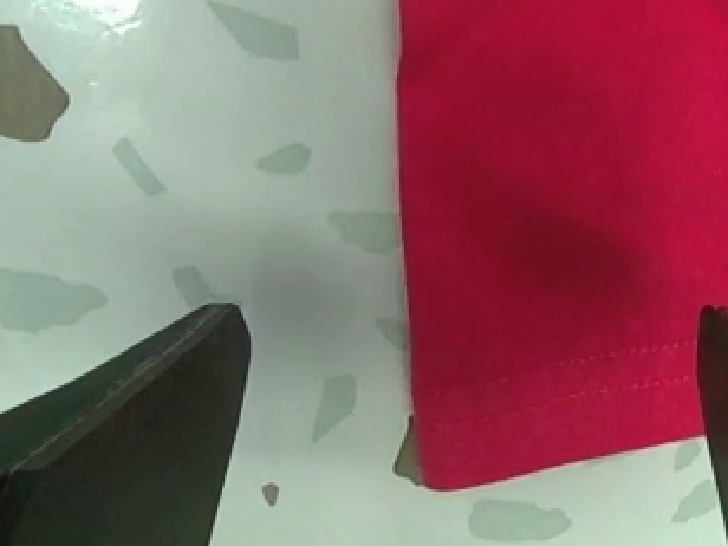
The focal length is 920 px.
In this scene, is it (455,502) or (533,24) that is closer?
(533,24)

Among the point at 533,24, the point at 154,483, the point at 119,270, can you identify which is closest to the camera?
the point at 154,483

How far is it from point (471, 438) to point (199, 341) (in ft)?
0.22

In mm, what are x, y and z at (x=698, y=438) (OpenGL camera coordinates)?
(67, -34, -182)

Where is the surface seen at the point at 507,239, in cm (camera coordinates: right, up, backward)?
(2.5, 0.6, -16.1)

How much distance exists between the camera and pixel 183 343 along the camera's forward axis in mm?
130

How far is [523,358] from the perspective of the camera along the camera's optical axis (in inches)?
6.76

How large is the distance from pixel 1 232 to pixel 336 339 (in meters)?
0.06

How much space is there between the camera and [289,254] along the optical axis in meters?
0.16

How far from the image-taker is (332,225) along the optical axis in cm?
16.1

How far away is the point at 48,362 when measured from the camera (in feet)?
0.57

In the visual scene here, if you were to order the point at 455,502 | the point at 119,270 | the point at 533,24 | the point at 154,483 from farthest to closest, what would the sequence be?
the point at 455,502 > the point at 119,270 > the point at 533,24 > the point at 154,483

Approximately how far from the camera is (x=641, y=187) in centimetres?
15.6

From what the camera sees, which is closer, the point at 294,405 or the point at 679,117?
the point at 679,117

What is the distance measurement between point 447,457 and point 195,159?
74 millimetres

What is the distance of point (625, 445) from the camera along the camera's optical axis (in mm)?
180

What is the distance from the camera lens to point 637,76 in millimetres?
147

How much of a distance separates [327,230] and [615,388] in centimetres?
6.3

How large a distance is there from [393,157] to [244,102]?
26 millimetres

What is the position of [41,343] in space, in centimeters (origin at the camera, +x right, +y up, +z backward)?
(-5.4, -1.2, -17.1)

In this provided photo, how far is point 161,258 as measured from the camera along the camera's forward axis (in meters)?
0.16

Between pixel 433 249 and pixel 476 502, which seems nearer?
pixel 433 249

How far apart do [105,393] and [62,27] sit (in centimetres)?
6.4
